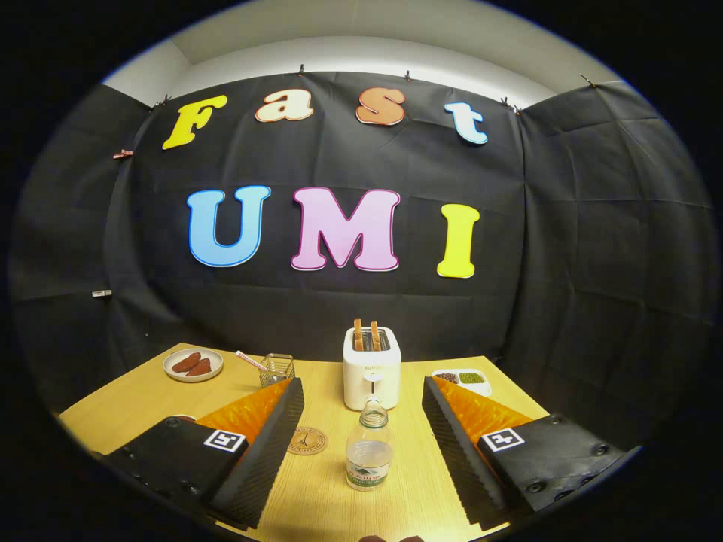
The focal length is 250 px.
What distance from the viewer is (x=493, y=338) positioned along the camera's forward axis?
0.856m

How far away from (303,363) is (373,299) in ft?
1.089

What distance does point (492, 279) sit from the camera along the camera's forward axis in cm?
83.7

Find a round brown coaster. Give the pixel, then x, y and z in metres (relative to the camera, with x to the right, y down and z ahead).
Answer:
(308,440), at (-0.103, 0.363, 0.350)

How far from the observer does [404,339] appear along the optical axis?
810 millimetres

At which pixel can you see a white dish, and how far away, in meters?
[464,379], 0.570 meters

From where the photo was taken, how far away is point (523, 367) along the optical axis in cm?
79.4

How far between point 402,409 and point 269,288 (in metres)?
0.569

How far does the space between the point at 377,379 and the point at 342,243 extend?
489mm

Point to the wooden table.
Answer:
(126, 406)

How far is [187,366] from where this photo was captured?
1.789ft

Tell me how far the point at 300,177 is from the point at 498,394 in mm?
952

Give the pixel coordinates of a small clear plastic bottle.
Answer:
(369, 449)

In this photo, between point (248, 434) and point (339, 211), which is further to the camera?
point (339, 211)

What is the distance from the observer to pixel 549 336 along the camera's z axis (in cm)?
70.7

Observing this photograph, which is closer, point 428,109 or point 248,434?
point 248,434

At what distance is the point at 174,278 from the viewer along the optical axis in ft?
2.436

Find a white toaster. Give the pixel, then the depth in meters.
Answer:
[371, 369], 0.452 meters

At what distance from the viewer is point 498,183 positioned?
818 millimetres

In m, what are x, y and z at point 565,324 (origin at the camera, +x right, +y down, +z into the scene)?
(0.741, 0.214, 0.646)

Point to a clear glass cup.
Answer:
(276, 369)

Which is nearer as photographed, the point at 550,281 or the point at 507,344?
the point at 550,281

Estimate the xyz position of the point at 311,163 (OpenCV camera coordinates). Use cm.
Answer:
(-17.2, -42.3, 76.2)
